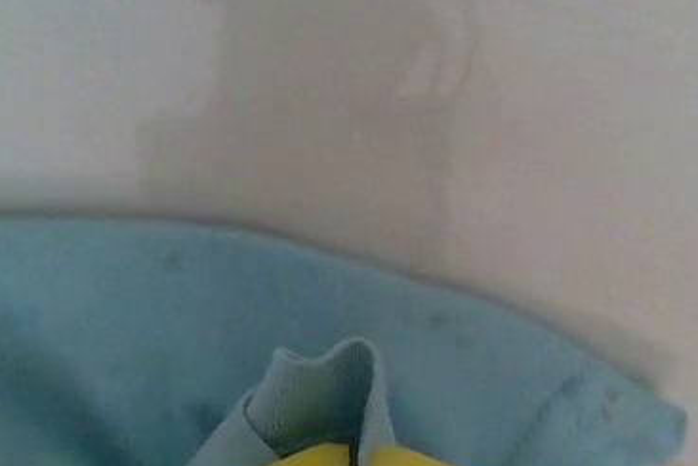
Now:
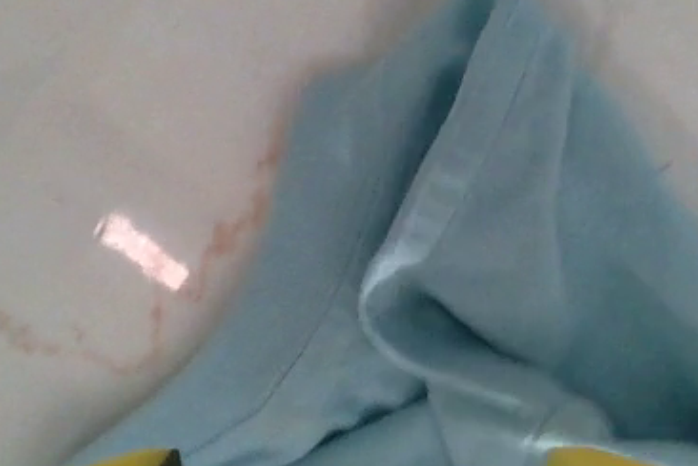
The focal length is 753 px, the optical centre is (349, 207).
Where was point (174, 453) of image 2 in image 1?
on the gripper
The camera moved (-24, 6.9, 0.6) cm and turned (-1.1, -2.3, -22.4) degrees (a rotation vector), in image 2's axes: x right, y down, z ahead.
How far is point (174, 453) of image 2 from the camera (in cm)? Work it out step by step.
Match in image 1: it moves with the camera, so can't triangulate
Estimated depth ≈ 9.0 cm
